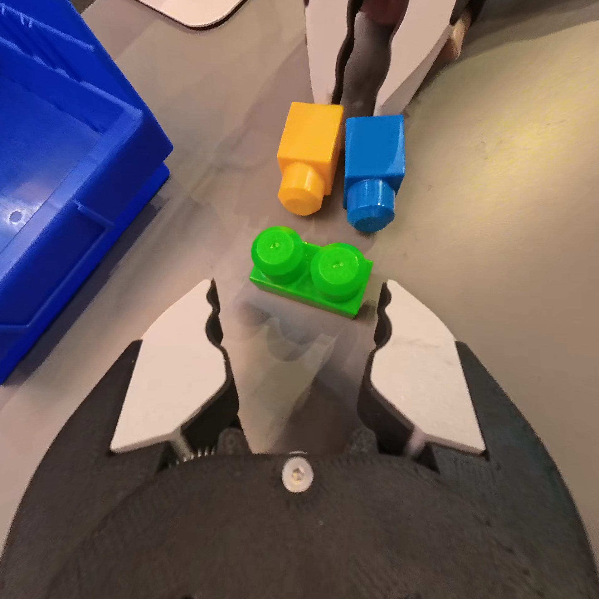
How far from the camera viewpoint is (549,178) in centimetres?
15.3

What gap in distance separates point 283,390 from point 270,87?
22.4 centimetres

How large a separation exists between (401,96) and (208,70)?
16.7 centimetres

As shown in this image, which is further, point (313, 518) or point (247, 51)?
point (247, 51)

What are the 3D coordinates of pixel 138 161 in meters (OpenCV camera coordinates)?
(-0.094, -0.081, 0.147)

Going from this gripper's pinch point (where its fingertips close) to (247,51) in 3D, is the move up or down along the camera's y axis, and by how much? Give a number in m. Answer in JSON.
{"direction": "up", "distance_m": 0.193}

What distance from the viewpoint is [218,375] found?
0.074 meters

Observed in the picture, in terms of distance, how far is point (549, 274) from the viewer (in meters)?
0.141

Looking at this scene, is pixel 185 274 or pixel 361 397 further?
pixel 185 274

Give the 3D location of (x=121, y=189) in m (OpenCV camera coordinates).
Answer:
(-0.105, -0.065, 0.147)

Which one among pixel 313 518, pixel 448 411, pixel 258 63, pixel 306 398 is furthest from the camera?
pixel 258 63

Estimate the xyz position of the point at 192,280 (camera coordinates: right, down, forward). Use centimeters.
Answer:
(-7.2, -1.3, 16.8)

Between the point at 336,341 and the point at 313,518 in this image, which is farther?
the point at 336,341

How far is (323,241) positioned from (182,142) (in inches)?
5.46

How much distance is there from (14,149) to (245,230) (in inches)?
8.76

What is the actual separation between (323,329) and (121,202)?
0.471 ft

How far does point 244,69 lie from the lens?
0.665 feet

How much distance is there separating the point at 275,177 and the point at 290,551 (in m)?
0.187

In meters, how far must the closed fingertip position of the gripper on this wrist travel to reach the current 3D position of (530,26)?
0.248

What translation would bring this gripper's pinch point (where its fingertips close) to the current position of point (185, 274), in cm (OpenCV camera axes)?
(-7.7, -0.7, 2.6)

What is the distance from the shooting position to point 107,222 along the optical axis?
0.147m

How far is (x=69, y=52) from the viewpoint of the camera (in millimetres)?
126

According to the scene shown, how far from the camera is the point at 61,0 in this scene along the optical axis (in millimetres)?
100

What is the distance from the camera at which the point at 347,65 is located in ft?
0.626

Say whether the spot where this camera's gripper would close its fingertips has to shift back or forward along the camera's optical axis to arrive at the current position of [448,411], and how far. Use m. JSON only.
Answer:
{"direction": "back", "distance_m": 0.078}

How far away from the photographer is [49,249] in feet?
0.434

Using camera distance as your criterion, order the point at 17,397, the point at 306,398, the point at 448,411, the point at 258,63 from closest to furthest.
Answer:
the point at 448,411 < the point at 306,398 < the point at 17,397 < the point at 258,63
